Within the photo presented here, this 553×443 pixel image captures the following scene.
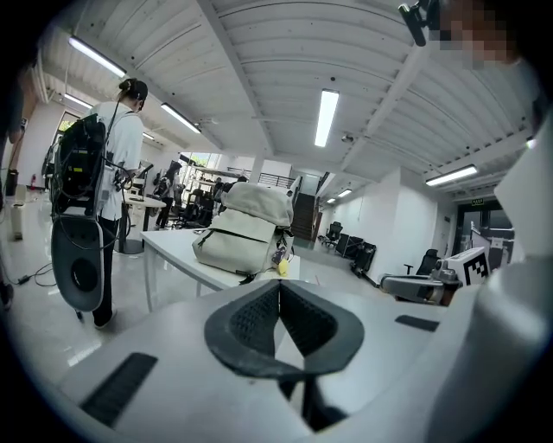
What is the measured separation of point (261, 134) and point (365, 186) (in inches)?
152.27

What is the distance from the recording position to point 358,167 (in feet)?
10.709

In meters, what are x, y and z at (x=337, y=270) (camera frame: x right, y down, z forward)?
(1.616, 1.374, 3.196)

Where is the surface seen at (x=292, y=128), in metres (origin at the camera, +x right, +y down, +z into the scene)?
(0.334, -2.024, 2.540)

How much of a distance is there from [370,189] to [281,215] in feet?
15.098

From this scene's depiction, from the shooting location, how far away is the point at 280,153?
379.2 centimetres

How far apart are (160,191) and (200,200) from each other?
1.099 meters

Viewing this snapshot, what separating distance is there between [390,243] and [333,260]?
5.159 feet

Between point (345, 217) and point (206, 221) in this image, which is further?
point (345, 217)

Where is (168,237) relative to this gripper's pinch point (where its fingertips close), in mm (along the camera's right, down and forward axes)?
(-601, 45, 471)

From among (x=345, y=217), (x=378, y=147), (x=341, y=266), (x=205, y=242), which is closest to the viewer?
(x=205, y=242)

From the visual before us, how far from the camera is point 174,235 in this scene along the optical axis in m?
0.633

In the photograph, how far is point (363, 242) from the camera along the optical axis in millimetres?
3430

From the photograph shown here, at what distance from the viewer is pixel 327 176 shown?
13.615ft

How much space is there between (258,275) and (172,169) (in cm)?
318.9

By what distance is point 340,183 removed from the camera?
4276 millimetres

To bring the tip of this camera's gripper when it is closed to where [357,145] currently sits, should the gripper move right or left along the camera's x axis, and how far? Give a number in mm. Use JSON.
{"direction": "right", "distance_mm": 1658}

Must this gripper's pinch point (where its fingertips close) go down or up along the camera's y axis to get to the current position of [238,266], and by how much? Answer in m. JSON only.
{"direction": "down", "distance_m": 0.118}

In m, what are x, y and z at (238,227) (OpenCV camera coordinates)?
(-0.153, 0.030, 0.491)

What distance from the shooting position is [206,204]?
3224mm

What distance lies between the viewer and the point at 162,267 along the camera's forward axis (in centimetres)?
139.0

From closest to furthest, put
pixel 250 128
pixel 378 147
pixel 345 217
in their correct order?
1. pixel 378 147
2. pixel 250 128
3. pixel 345 217

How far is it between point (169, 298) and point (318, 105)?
3328 millimetres

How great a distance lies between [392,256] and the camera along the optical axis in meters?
2.250

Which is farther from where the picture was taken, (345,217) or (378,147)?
(345,217)

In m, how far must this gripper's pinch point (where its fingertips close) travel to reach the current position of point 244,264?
0.364

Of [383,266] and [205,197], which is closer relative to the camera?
[383,266]
